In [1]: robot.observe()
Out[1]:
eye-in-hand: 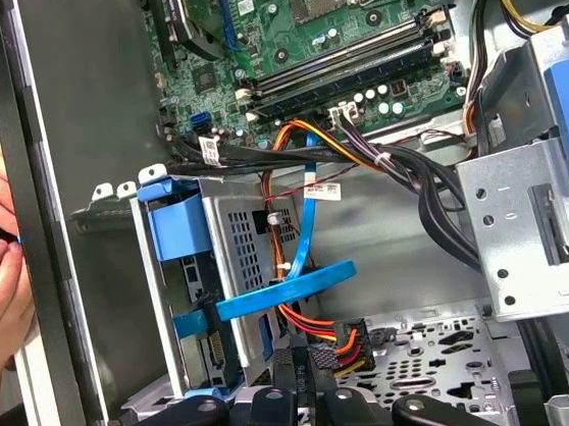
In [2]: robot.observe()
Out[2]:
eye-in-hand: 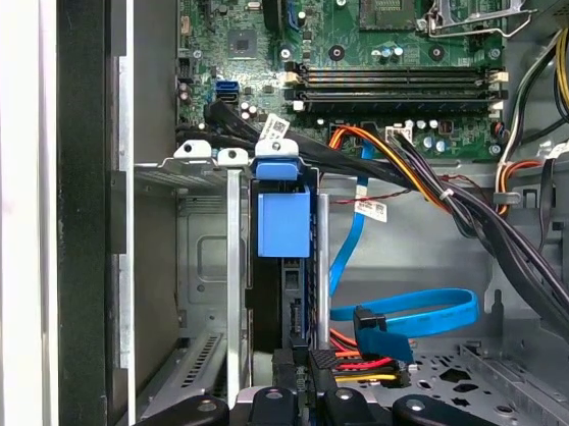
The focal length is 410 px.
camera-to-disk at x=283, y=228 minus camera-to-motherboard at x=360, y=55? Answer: -14.1 centimetres
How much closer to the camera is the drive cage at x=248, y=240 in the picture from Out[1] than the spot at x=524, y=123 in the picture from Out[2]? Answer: 7.4 centimetres
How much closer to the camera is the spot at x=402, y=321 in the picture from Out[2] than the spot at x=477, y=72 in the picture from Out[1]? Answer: 8.7 centimetres
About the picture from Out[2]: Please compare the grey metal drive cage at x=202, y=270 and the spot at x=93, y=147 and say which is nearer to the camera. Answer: the spot at x=93, y=147
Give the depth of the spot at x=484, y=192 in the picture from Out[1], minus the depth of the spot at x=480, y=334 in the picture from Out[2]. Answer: -17.3 centimetres
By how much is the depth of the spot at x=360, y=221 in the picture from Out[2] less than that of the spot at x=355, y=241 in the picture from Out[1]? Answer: 7.6 centimetres
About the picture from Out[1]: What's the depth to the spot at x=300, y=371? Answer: 14.8 centimetres
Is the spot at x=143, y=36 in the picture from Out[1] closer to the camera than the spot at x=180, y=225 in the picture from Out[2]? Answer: nope
